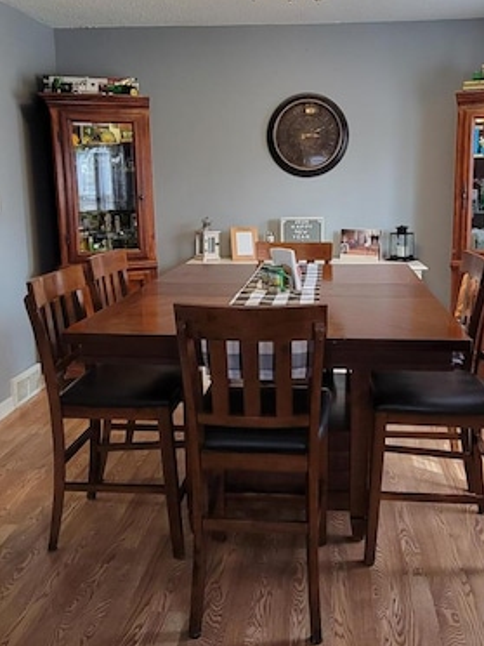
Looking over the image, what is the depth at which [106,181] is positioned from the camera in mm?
4181

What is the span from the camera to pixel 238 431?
1832 mm

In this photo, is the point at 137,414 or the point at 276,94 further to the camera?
the point at 276,94

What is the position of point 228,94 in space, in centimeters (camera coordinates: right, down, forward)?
(-9, -166, 414)

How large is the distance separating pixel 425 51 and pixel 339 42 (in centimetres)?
61

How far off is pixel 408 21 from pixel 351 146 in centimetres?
92

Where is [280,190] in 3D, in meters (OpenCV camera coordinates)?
(0.29, -1.00, 4.25)

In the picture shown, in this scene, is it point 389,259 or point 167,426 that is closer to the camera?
point 167,426

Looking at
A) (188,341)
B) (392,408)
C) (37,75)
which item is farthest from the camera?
(37,75)

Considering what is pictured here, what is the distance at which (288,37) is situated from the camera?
398 cm

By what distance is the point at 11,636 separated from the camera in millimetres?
1934

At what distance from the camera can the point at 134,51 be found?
4181 millimetres

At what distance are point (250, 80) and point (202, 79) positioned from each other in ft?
1.16

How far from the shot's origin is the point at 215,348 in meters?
1.64

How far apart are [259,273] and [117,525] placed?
124 cm

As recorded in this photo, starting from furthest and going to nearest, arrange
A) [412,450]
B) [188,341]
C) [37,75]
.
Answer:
1. [37,75]
2. [412,450]
3. [188,341]

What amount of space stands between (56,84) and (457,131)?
2687 millimetres

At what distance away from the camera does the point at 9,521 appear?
2580mm

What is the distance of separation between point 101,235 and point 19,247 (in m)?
0.59

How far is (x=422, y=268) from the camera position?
375 centimetres

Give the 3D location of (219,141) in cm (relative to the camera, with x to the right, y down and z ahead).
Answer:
(-15, -134, 422)

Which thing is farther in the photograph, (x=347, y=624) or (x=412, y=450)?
(x=412, y=450)

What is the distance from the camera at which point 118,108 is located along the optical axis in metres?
3.92
